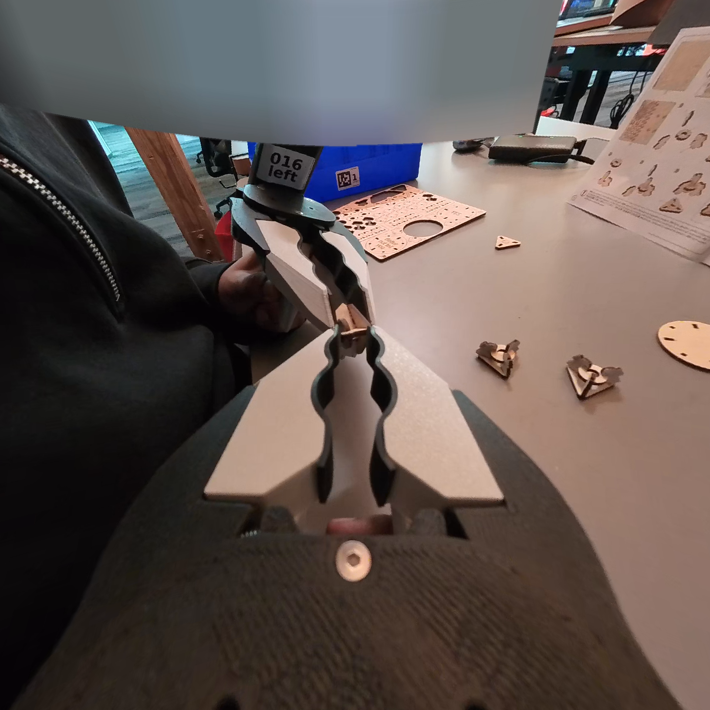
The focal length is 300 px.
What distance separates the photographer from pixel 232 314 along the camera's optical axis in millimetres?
267

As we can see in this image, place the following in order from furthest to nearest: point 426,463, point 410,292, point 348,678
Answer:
point 410,292, point 426,463, point 348,678

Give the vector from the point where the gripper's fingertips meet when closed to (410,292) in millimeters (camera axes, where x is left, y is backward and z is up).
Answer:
(-59, -165, 52)

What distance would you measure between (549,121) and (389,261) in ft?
2.221

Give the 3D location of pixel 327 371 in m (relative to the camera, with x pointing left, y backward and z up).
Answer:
(0.010, -0.102, -0.005)

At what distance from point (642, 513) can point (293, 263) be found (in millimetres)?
234

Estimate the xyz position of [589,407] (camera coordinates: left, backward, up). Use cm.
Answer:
(-16.0, -20.4, -3.6)

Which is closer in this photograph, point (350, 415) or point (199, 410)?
point (199, 410)

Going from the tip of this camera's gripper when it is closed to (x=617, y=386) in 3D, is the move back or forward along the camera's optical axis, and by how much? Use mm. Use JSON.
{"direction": "forward", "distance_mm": 59}

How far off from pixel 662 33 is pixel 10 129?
0.591m

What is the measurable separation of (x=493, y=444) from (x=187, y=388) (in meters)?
0.183

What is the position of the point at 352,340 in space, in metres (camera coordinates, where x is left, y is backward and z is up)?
(0.001, -0.159, 0.008)

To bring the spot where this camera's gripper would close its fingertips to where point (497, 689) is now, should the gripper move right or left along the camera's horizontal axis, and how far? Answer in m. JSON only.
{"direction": "right", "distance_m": 0.018}

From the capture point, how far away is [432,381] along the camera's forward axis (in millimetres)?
97

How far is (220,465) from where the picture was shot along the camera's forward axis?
0.228 ft

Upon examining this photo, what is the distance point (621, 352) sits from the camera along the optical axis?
0.232 m

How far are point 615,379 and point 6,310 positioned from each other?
334 millimetres

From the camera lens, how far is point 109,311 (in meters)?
0.166

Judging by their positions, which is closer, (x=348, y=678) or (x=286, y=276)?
(x=348, y=678)

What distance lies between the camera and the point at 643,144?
1.103 feet

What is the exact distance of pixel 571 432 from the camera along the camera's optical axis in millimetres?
193

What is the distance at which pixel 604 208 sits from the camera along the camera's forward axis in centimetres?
36.9

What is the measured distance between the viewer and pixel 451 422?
3.21 inches

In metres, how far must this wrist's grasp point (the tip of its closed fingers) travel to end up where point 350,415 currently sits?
0.092

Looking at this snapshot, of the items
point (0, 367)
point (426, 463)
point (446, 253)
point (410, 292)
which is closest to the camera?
point (426, 463)

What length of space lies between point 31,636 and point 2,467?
0.061m

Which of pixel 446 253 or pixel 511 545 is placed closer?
pixel 511 545
